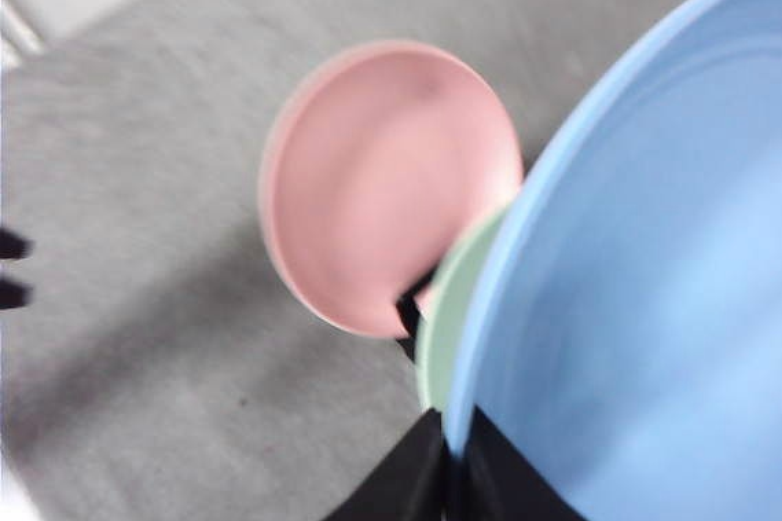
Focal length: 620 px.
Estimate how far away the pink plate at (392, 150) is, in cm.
41.0
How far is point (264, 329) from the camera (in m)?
0.50
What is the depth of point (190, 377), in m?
0.48
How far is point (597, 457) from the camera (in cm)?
16.3
